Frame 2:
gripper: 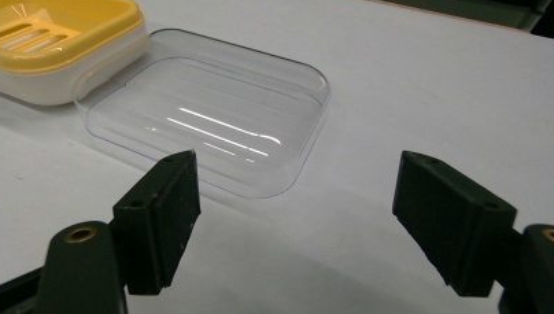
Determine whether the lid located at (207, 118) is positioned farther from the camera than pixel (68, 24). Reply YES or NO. NO
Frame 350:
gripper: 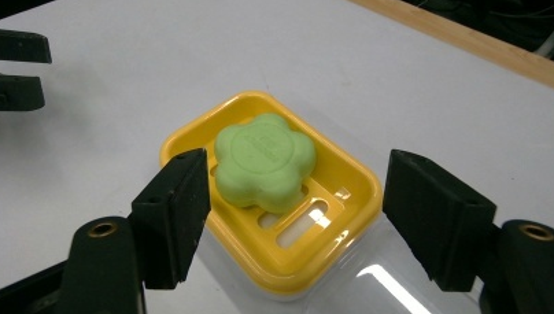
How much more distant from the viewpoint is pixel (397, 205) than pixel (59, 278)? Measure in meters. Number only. 0.035
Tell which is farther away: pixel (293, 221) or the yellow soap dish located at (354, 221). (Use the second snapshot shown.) pixel (293, 221)
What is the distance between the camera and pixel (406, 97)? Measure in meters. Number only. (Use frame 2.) 0.214
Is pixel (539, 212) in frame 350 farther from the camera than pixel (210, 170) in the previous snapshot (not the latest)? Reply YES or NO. YES
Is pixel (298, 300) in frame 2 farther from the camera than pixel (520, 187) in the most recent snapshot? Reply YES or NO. NO
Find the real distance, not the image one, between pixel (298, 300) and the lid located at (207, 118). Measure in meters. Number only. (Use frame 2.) 0.114
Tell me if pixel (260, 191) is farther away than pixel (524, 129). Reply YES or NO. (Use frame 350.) NO
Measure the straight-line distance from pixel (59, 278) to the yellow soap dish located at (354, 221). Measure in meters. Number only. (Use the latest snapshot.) 0.135
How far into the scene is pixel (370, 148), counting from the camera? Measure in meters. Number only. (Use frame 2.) 0.175
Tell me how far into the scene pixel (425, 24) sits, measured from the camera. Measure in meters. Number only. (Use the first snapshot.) 0.306
